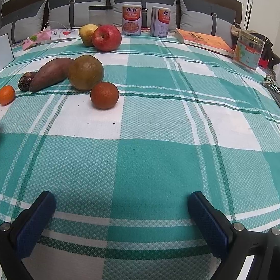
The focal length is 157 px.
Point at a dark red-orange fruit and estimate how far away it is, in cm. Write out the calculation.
Location: (104, 95)
Opposite edges: (90, 96), (119, 96)
Size in the image = 119 − 90 = 29 px
Real size ≈ 3.2 cm
Depth = focal length × real size ÷ size in the image = 157 × 3.2 ÷ 29 = 17.3 cm
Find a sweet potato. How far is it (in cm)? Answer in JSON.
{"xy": [52, 73], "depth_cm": 19.7}
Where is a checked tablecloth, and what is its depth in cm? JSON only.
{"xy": [157, 156], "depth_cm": 13.4}
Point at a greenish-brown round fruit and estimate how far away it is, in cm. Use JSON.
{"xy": [86, 72], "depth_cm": 17.4}
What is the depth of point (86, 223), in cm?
9.9
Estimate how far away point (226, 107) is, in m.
0.19
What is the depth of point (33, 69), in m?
0.27
